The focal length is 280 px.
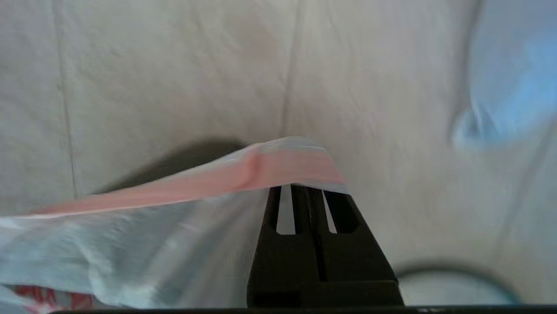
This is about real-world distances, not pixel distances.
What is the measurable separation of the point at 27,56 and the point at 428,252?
61.7 centimetres

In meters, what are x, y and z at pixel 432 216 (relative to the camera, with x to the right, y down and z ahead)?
(0.198, 0.078, 0.361)

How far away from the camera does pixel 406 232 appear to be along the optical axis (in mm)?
373

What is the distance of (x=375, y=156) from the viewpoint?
13.76 inches

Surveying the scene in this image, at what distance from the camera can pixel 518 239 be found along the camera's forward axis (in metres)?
0.35

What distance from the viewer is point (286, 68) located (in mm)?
336

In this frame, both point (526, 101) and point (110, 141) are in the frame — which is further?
point (110, 141)

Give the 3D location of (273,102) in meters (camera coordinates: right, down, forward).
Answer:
(-0.009, -0.068, 0.350)

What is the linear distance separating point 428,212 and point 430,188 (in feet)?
0.11

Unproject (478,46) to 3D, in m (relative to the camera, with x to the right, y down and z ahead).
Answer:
(0.203, -0.112, 0.284)

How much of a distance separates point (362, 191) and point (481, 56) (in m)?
0.19

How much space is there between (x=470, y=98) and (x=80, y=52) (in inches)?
19.11

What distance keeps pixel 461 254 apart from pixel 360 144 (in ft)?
0.68

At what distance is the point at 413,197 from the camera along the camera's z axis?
1.173 feet

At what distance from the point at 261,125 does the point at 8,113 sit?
388 millimetres

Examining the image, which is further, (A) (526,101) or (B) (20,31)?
(B) (20,31)

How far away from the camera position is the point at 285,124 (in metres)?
0.35

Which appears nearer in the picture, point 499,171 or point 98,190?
point 499,171

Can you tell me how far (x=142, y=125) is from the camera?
0.39 metres

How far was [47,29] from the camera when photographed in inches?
14.78

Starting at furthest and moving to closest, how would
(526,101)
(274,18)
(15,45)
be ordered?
(15,45) > (274,18) > (526,101)

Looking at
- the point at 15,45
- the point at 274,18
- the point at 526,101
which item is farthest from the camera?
the point at 15,45

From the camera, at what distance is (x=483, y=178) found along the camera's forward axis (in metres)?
0.34
